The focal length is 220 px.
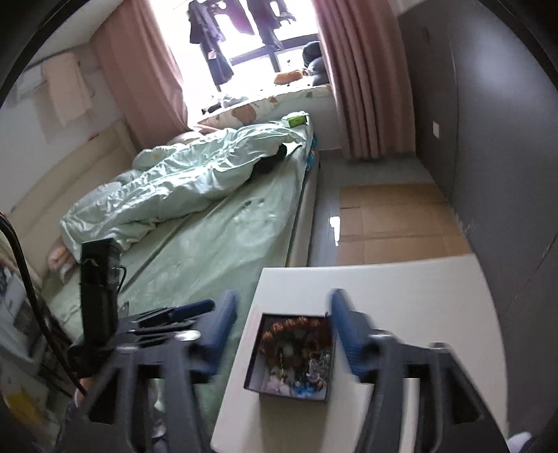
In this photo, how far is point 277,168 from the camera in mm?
790

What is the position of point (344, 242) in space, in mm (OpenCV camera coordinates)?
(310, 9, 1032)

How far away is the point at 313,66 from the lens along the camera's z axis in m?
1.242

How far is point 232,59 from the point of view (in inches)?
72.97

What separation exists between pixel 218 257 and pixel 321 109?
4.769 feet

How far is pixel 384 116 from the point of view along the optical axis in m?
1.231

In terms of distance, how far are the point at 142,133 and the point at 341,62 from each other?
1971mm

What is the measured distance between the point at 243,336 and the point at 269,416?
14.7cm

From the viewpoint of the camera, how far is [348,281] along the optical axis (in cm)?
36.3

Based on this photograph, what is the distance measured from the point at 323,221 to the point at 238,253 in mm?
782

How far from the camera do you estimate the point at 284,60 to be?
1821mm

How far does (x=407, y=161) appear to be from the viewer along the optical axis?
4.607ft

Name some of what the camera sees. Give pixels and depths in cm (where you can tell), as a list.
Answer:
- window [257,31]
- bed [217,240]: 56.0 cm
- rumpled quilt [181,181]: 74.7 cm

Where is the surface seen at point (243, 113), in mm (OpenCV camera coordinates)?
(-316, -1052, 1549)

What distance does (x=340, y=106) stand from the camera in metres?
1.255

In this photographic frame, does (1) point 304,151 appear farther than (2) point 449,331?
Yes

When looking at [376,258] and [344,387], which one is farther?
[376,258]
